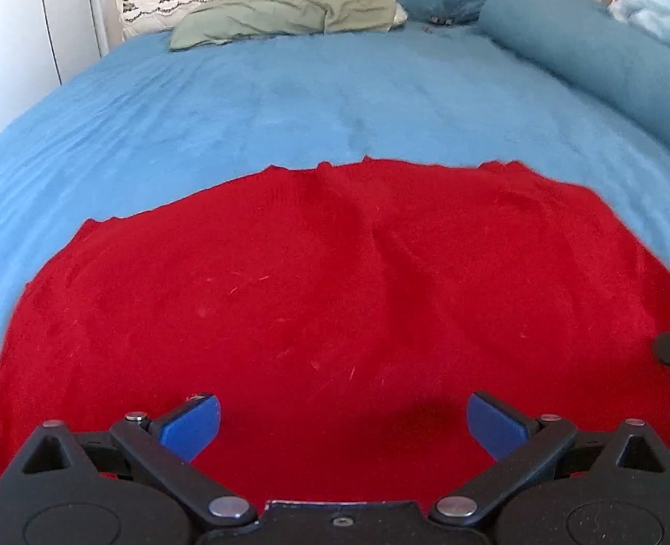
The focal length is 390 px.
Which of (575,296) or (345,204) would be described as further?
(345,204)

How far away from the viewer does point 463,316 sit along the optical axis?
0.18 meters

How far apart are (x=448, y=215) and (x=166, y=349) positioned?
0.19 metres

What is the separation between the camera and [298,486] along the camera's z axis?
0.13m

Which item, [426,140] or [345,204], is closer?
[345,204]

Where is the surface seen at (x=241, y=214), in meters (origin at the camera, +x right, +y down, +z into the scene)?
(-0.064, -0.040, 0.254)

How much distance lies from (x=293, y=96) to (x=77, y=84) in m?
0.59

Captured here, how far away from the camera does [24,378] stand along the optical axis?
0.15m

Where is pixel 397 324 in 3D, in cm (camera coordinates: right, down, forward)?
(3.0, 2.5, 18.3)

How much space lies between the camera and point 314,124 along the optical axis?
1.219ft

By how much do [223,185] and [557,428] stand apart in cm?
26.8

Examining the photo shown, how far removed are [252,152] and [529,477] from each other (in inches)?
12.92

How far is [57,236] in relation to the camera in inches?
9.95

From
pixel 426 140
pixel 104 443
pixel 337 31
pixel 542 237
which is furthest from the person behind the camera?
pixel 337 31

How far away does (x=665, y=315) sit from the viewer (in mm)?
180

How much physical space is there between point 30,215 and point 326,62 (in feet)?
1.65

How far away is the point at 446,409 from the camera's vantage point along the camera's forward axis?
150mm

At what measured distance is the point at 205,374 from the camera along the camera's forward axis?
163mm

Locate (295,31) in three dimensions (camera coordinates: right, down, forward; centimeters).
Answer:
(-10.4, -62.3, 84.3)

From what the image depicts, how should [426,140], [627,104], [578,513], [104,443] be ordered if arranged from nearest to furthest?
[578,513], [104,443], [426,140], [627,104]

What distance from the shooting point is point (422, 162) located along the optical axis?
0.31 m

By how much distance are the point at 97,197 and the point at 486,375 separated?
33.0 cm

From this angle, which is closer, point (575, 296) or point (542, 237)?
point (575, 296)
